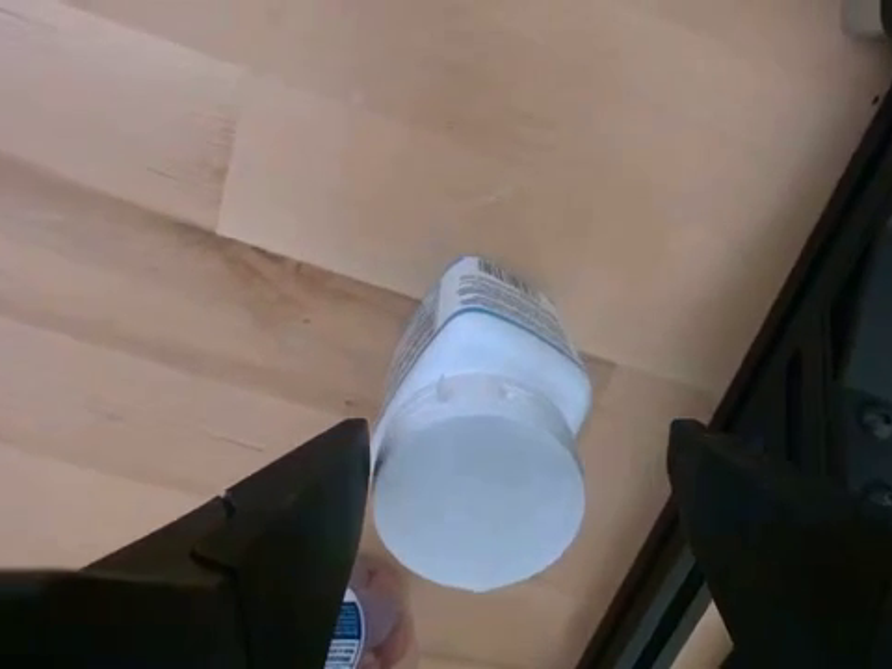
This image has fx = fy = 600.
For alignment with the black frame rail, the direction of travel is right.
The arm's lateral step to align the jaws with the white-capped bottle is 0.01 metres to the left.
